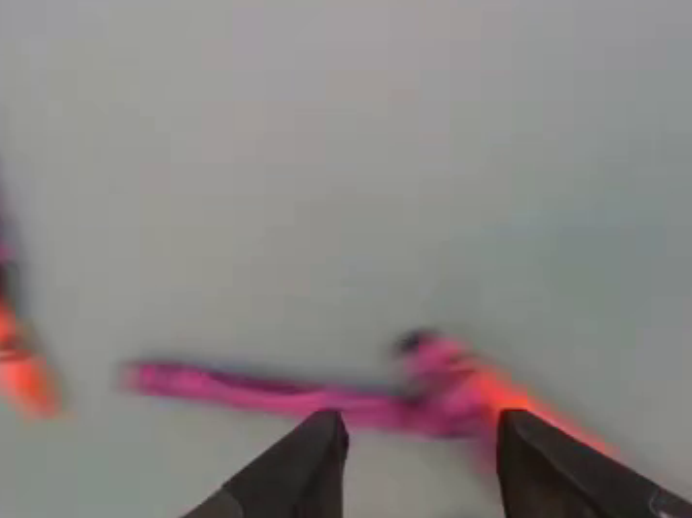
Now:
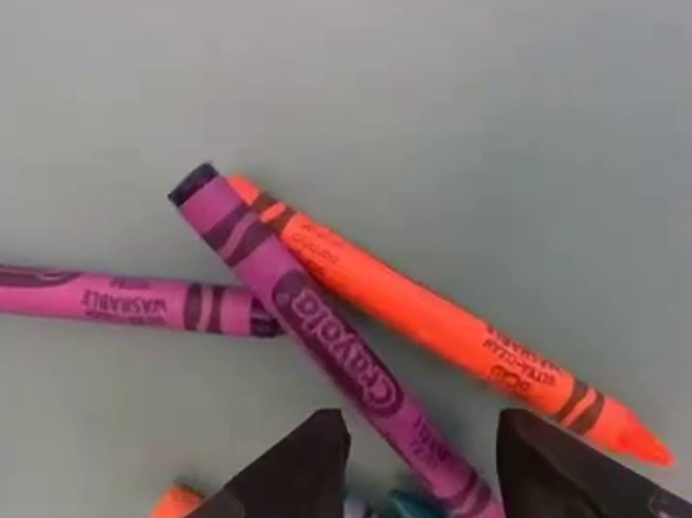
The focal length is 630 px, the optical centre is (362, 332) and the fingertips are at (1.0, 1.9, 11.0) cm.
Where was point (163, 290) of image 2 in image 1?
[380, 401]
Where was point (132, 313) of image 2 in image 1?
[357, 417]
